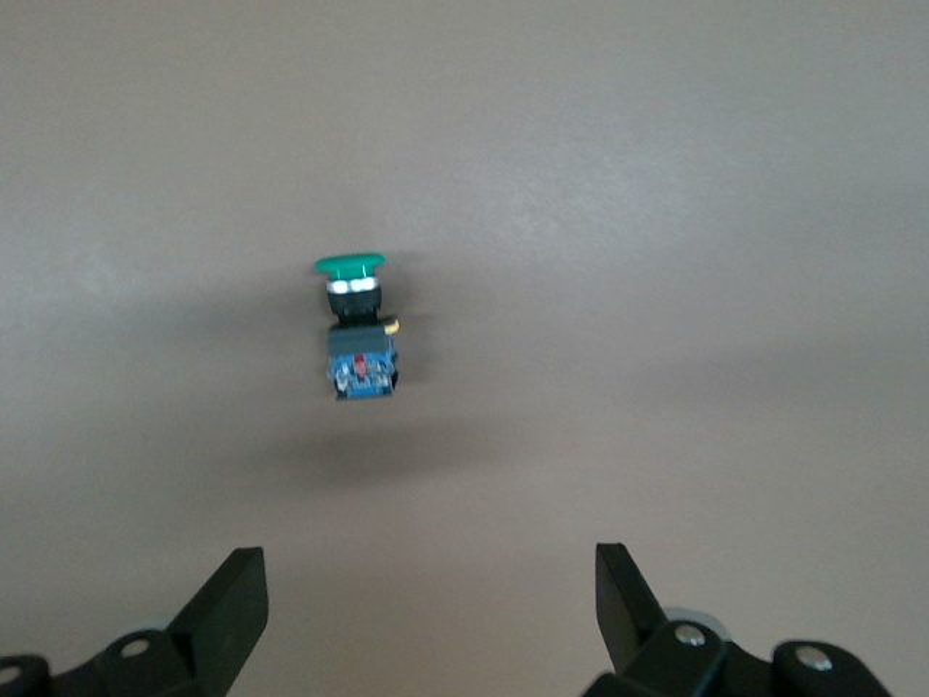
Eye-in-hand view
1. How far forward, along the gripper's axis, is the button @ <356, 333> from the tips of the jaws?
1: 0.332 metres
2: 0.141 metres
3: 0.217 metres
2
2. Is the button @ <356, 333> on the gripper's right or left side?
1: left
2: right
1
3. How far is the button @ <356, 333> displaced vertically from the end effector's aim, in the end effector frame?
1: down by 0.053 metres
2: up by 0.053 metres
2
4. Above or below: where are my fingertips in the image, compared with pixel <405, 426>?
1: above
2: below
2
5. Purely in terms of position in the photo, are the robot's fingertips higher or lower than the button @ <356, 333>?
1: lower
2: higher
1
